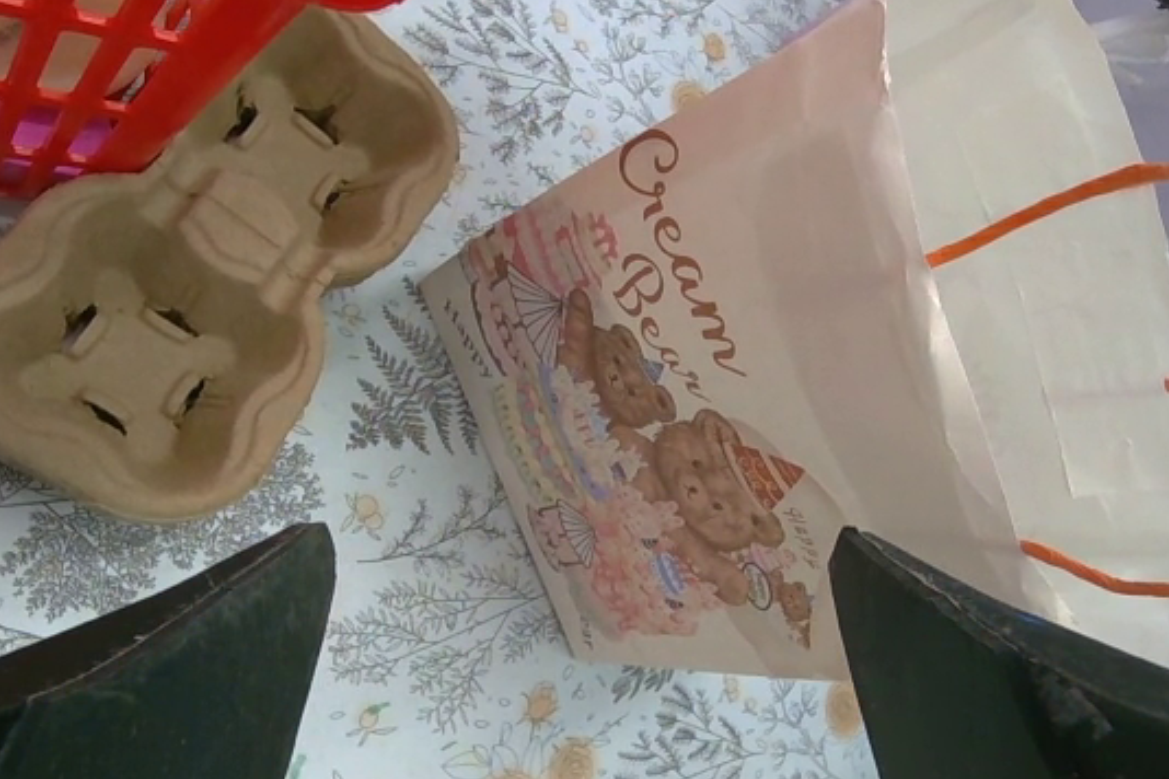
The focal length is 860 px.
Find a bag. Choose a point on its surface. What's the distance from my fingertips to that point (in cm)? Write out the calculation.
Where the fingertips would meet: pixel (583, 549), depth ≈ 14.9 cm
Bag: pixel (719, 362), depth ≈ 27.8 cm
Ahead = object depth - fingertip depth = 27.8 - 14.9 = 12.9 cm
Right of the fingertips ≈ 4.3 cm
Down from the fingertips ≈ -4.5 cm
Straight-line distance = √(ahead² + right² + down²) = √(12.9² + 4.3² + (-4.5)²) = 14.3 cm
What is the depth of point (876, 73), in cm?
20.1
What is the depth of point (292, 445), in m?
0.374
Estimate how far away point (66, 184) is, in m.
0.274
